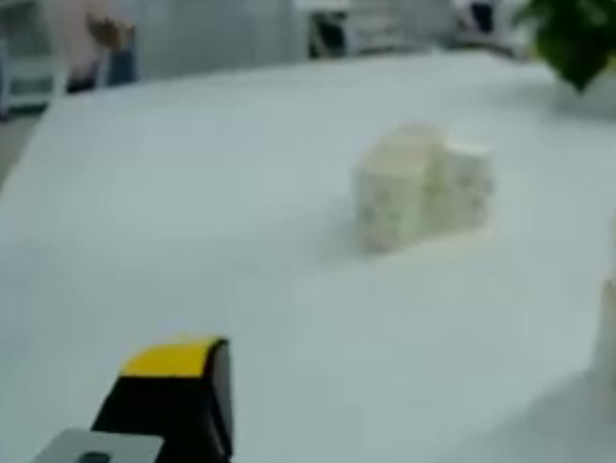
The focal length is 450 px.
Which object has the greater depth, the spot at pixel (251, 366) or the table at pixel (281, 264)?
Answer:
table at pixel (281, 264)
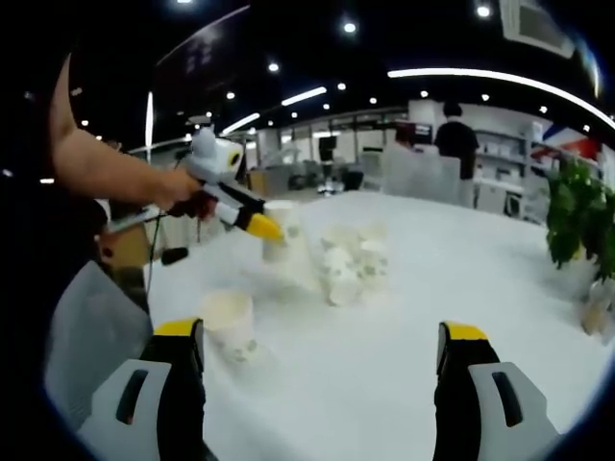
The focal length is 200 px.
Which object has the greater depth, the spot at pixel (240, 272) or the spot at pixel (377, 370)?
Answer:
spot at pixel (240, 272)
